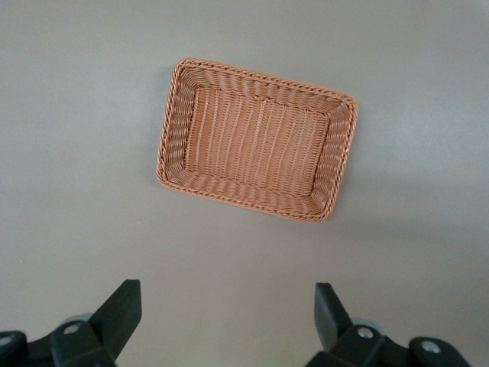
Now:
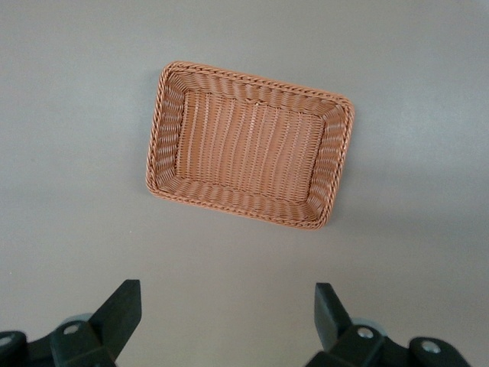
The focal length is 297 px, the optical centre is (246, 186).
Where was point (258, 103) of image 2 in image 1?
[266, 100]
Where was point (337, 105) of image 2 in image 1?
[342, 102]
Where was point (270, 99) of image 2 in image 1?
[278, 96]
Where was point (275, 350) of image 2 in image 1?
[277, 340]
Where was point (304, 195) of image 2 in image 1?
[308, 189]
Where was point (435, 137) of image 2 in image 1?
[436, 136]
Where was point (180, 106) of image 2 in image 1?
[191, 101]
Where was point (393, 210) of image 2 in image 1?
[394, 206]
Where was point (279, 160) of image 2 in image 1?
[284, 155]
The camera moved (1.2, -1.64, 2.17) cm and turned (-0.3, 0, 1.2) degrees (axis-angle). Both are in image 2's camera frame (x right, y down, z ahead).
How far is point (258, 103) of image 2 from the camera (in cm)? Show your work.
In image 1: (266, 100)
Lens distortion: small
Without the rotation = (266, 100) rotated by (0.3, 0, -1.2) degrees = (264, 98)
Parallax in x = 264 − 258 = 6 px, too small to triangulate
Estimated depth ≈ 56.4 cm
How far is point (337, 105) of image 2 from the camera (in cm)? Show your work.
In image 1: (342, 102)
Lens distortion: small
Without the rotation = (342, 102) rotated by (0.3, 0, -1.2) degrees = (340, 98)
Parallax in y = 98 − 105 = -7 px, too small to triangulate
Estimated depth ≈ 50.8 cm
